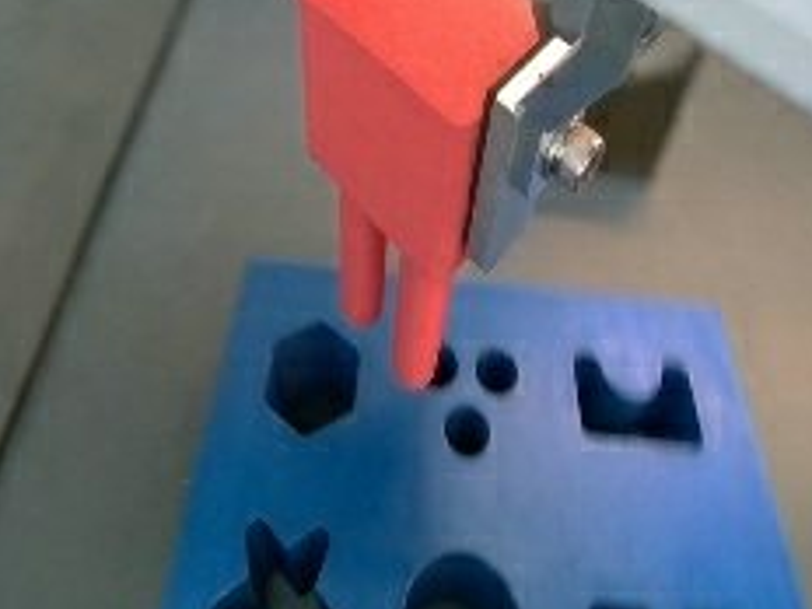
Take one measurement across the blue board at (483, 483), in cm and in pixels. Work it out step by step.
True size ≈ 22.7 cm
Edges: (197, 483), (764, 483)
Size in pixels = 764 - 197 = 567 px
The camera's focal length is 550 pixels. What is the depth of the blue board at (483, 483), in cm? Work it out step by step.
Distance = focal length × true size / size in pixels = 550 × 22.7 / 567 = 22.0 cm
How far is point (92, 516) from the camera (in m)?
0.260
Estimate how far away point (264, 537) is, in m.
0.220
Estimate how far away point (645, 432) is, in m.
0.263
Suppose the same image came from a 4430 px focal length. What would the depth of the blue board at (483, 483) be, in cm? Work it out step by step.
Distance = focal length × true size / size in pixels = 4430 × 22.7 / 567 = 177.4 cm
